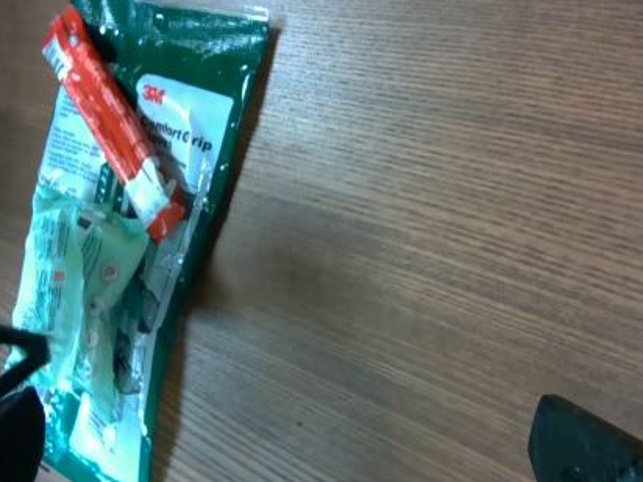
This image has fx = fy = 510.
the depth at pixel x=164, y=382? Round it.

About 11 inches from the camera.

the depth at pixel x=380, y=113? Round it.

About 9 inches from the camera.

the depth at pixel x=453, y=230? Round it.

About 9 inches from the camera.

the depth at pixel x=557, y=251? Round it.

About 8 inches from the camera.

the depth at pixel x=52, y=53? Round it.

About 11 inches from the camera.

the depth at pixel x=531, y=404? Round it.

About 8 inches from the camera.

